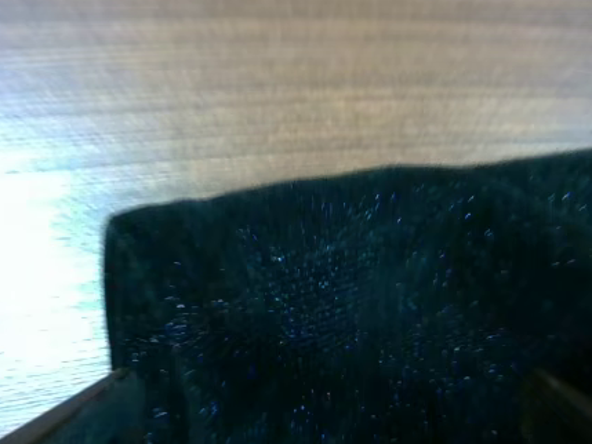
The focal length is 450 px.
**Give me the depth of point (x=297, y=228). A rough figure will do.**
~23cm.

**Estimate depth: point (x=428, y=266). A rough figure will do.**
~23cm.

**Report the depth value at point (x=467, y=8). A rough figure will do.**
~25cm.

**What is the direct line distance between point (x=76, y=341) and point (x=257, y=418)? A rough figure will do.**
~9cm.

